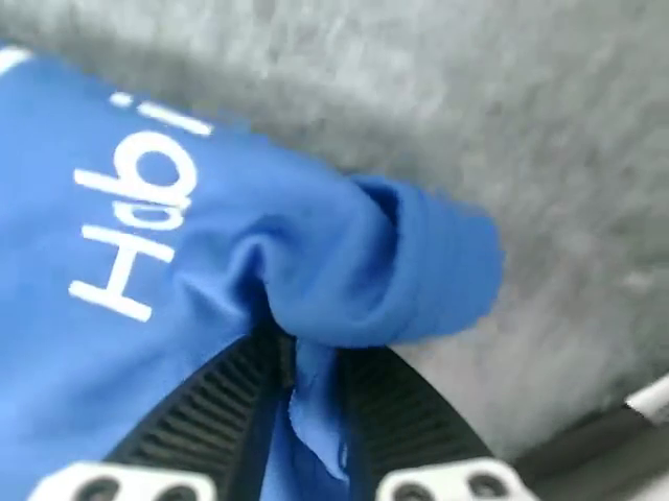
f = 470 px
Prompt: Note to self: check how much farther the surface at column 535, row 290 is from the camera than the surface at column 601, row 37. Report lengths in centimetres. Just the number.
Response: 2.5

Prompt: Estimate, in the real 3D scene, the distance from the surface at column 408, row 159 to the surface at column 92, row 201. Report lengths in centimetres. Just the number.
Response: 6.7

Prompt: Which is the closer of the two, the surface at column 524, row 429 or the surface at column 111, row 64?
Response: surface at column 111, row 64

Prompt: what is distance of the surface at column 408, row 159 to the camera
Report lengths in centimetres. Just the number.
Response: 9.9

Prompt: I want to know how far the surface at column 92, row 201 is from the camera. Report lengths in centimetres. Just the number.
Response: 9.9

Prompt: Please report the distance between the lens and the surface at column 555, row 197. Report lengths in centimetres. Just the number.
Response: 10.2

Prompt: Estimate, in the real 3D scene, the distance from the surface at column 535, row 290 to the surface at column 111, row 64. Report lengths in centimetres. Just the number.
Response: 10.4

